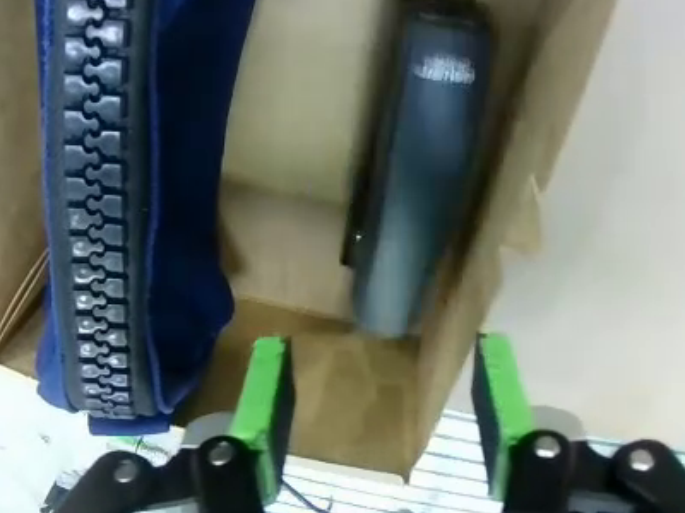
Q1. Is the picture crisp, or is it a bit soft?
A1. It is a bit soft and blurry, especially around the dark object on the right.

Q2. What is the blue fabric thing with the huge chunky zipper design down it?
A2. It looks like a navy pencil case or pouch.

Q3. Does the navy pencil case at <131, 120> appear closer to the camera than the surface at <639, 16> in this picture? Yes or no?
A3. Yes.

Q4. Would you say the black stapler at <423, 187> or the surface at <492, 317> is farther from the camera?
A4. surface at <492, 317>

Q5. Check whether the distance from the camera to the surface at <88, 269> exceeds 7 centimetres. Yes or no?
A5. Yes.

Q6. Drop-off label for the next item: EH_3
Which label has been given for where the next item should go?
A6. The next item should go to EH_3.

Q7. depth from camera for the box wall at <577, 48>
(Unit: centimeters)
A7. 14.2

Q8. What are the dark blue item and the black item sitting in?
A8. An open cardboard box

